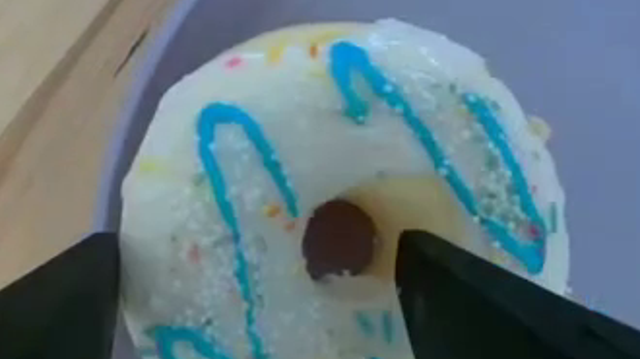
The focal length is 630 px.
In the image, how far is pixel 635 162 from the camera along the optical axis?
14.4cm

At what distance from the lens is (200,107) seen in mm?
105

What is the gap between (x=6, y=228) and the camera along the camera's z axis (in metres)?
0.144

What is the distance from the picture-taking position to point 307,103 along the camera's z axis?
10.5 centimetres

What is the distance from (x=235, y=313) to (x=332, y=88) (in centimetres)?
4.1

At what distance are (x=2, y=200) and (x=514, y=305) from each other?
11.9 cm

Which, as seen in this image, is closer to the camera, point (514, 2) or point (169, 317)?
point (169, 317)

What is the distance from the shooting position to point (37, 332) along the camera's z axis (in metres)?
0.066

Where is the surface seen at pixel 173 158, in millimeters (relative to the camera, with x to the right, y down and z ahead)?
(-25, -4, 105)

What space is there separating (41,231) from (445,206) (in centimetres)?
9.4

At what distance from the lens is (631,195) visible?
0.472 feet

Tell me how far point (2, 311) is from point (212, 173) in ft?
0.142

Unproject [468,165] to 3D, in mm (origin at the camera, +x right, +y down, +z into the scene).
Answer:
(24, -2, 110)

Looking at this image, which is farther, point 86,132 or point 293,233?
point 86,132

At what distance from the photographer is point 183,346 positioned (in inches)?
4.16

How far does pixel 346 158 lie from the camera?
0.107 m

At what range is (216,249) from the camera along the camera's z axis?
0.345 ft

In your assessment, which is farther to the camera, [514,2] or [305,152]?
[514,2]

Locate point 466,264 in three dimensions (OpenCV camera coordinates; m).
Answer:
(0.020, 0.012, 0.096)

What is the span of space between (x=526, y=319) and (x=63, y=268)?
0.059 meters

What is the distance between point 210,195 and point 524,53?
0.077 meters
